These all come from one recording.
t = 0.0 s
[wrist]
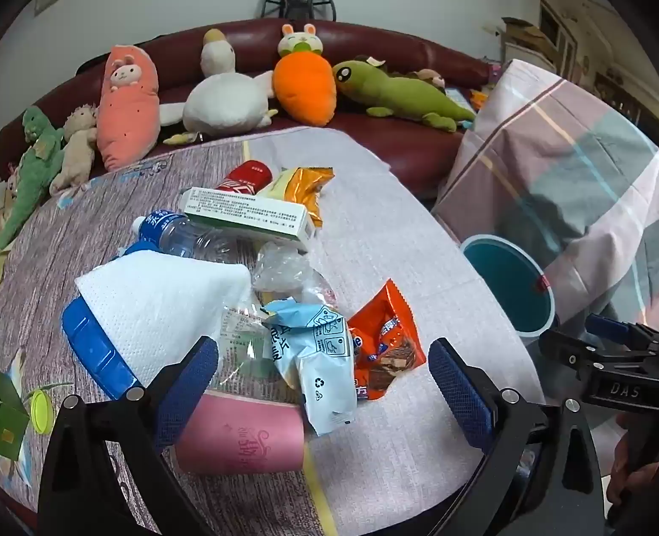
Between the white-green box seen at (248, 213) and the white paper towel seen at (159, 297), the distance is 5.0 inches.
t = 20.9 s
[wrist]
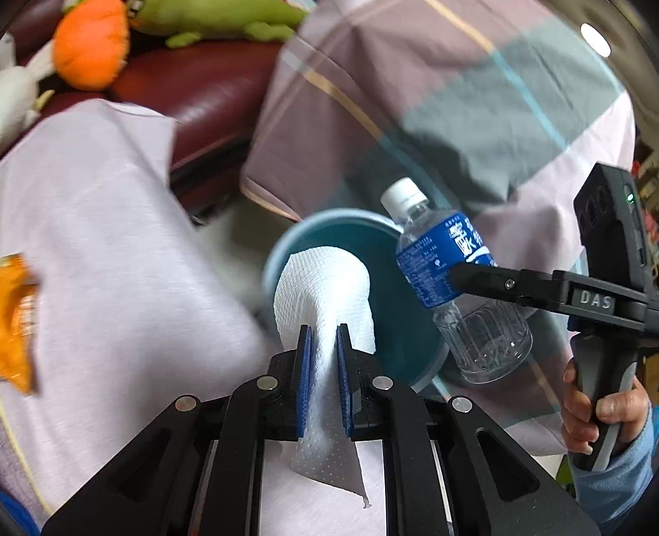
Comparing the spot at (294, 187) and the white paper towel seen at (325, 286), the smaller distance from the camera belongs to the white paper towel seen at (325, 286).
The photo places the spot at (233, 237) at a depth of 28.7 inches.
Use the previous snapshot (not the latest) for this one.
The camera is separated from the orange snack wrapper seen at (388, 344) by 7.1 inches.
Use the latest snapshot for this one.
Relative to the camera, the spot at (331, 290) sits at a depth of 5.2 inches.
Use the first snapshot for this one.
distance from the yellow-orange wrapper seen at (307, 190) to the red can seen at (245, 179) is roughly 3.6 inches
